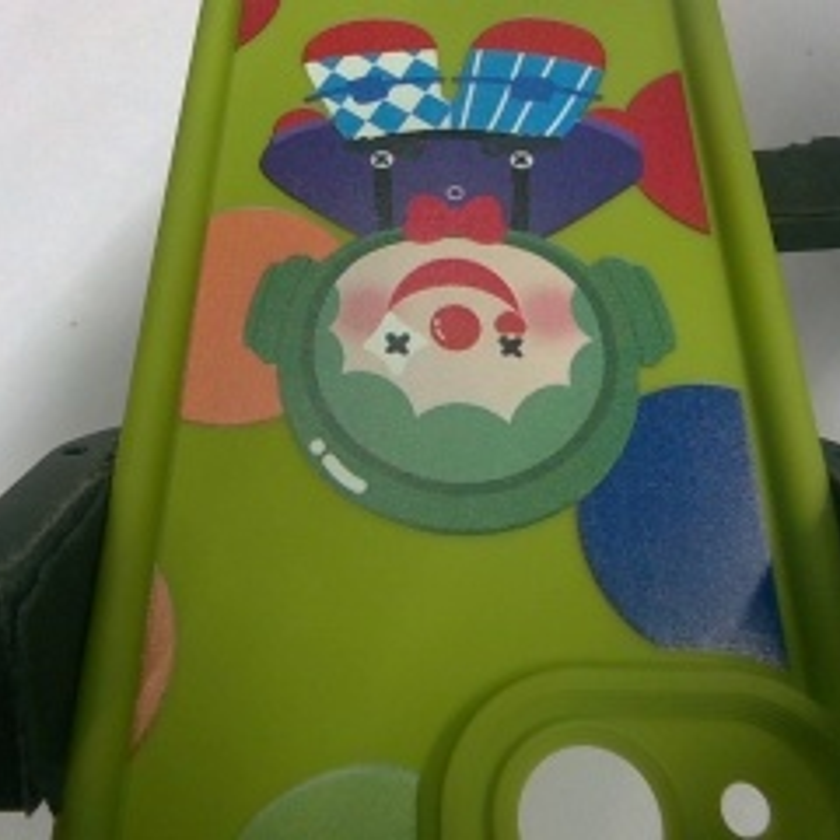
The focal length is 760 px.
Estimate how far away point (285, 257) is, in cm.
8.5
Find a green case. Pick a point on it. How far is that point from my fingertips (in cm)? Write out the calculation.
Where the fingertips would meet: at (442, 471), depth ≈ 11.4 cm
Green case: at (474, 575), depth ≈ 7.0 cm
Ahead = object depth − fingertip depth = 7.0 − 11.4 = -4.4 cm
Right of the fingertips ≈ -0.1 cm
Down from the fingertips ≈ 0.7 cm
Total distance = √(ahead² + right² + down²) = √((-4.4)² + (-0.1)² + 0.7²) = 4.5 cm
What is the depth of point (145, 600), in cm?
7.0
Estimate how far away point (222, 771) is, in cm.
6.4
